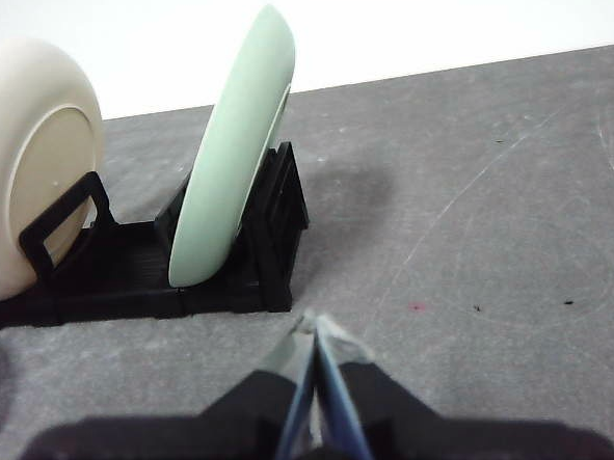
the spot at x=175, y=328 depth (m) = 0.332
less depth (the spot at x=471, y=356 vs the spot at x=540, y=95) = spot at x=471, y=356
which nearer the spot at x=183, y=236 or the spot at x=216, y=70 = spot at x=183, y=236
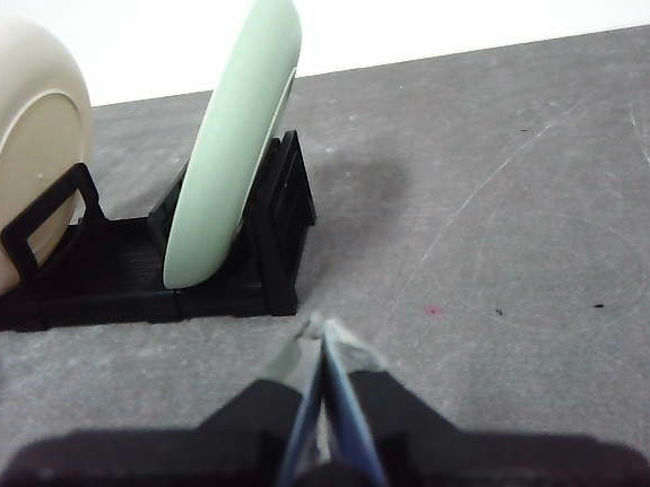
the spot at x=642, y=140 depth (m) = 0.422
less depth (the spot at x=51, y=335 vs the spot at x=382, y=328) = spot at x=382, y=328
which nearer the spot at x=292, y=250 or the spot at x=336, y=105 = spot at x=292, y=250
